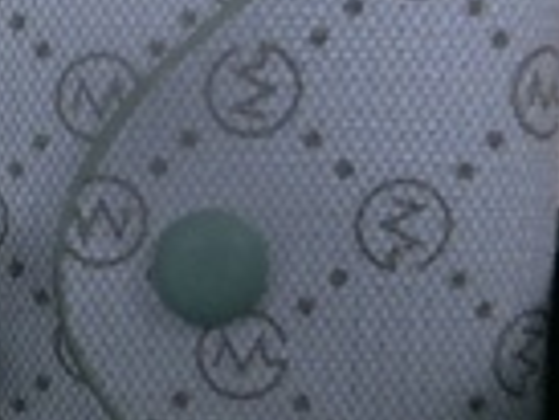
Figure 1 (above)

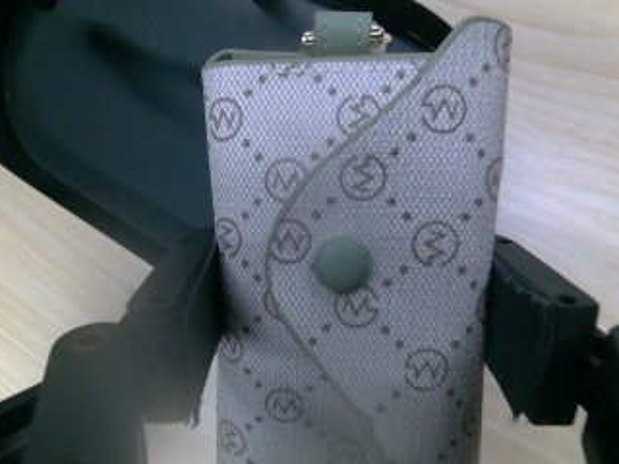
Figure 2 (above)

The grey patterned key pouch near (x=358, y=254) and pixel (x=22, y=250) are 24.9 cm apart.
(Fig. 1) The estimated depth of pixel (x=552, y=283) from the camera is 8.5 cm.
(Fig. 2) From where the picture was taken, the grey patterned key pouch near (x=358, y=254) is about 7.7 cm away.
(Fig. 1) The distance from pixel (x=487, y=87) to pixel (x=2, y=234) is 4.8 cm.
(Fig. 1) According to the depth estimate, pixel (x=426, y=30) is 8.1 cm from the camera.
